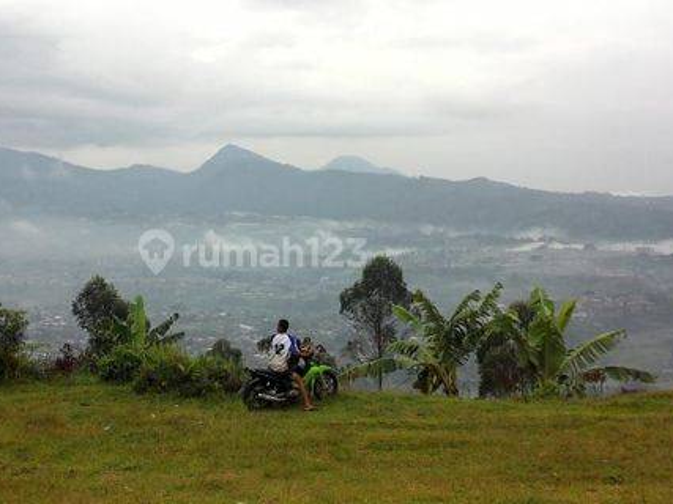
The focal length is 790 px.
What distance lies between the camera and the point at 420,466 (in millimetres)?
7835

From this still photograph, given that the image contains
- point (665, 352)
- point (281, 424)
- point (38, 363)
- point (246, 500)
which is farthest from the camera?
point (665, 352)

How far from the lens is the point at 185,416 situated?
9.84 meters

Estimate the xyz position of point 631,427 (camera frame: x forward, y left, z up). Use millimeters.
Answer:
(9396, -3329, -2001)

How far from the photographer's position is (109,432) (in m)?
9.04

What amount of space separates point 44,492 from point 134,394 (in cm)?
436

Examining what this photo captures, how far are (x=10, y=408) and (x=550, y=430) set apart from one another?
6.80 metres

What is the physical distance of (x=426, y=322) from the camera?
14.8 m

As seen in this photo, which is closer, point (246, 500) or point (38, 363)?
point (246, 500)

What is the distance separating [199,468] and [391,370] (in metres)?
6.92

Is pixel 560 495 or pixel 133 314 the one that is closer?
pixel 560 495

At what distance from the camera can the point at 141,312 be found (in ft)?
43.1

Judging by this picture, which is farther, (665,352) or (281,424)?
(665,352)

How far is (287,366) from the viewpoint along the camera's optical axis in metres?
10.6

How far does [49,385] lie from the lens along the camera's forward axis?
38.6ft

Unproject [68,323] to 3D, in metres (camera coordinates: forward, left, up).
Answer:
(67.97, 23.76, -6.37)

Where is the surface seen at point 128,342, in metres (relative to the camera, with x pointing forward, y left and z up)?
(12.90, 3.48, -1.52)

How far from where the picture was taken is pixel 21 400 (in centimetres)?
1067

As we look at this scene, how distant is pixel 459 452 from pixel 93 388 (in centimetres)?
580

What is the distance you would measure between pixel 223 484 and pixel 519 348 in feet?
26.1

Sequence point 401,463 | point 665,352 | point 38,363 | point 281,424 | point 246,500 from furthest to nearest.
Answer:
1. point 665,352
2. point 38,363
3. point 281,424
4. point 401,463
5. point 246,500

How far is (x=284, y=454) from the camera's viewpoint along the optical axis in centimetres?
822

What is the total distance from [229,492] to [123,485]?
3.32 feet
